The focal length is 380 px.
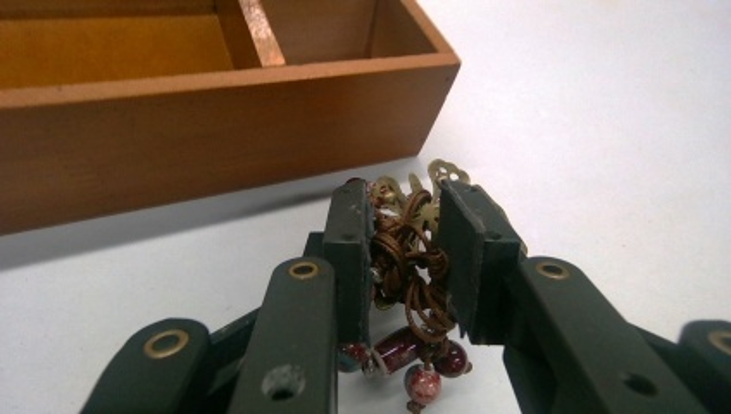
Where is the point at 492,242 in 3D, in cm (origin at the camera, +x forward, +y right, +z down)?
(7.2, 2.4, 0.7)

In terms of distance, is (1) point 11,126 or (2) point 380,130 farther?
(2) point 380,130

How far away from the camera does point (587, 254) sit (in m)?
0.157

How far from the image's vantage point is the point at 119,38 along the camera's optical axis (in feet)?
0.578

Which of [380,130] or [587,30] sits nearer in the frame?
[380,130]

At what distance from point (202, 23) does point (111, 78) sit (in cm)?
5.8

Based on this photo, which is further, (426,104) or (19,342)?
(426,104)

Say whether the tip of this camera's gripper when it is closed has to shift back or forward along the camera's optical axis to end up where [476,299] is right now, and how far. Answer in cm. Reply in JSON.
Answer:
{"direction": "back", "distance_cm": 3.5}

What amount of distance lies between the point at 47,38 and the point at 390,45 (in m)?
0.155

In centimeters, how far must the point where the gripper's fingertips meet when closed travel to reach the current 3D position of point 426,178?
5.9

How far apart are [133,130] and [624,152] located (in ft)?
0.748

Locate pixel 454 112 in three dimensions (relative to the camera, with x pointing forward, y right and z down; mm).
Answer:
(194, 46, -49)

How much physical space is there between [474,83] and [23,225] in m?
0.210

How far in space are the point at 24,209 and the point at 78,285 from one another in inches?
1.11

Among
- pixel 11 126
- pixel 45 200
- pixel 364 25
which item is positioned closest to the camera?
pixel 11 126

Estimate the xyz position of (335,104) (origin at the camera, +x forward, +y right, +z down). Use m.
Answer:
(0.125, -0.010, -0.034)

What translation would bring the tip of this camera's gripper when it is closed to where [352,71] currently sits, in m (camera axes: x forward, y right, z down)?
(0.006, -0.014, -0.045)

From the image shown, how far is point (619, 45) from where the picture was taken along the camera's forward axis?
277 mm

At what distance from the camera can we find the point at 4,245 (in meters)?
0.118

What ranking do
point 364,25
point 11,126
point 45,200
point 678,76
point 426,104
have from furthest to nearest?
point 678,76 > point 364,25 > point 426,104 > point 45,200 > point 11,126

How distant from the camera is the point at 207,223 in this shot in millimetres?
135

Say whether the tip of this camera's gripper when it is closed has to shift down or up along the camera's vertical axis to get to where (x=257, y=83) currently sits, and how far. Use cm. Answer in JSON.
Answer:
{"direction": "up", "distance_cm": 3.7}

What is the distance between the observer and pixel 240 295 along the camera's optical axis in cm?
12.2

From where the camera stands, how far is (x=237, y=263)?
0.129 metres

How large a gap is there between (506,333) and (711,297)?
0.140 metres

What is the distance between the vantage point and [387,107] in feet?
0.449

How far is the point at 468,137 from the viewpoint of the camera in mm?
186
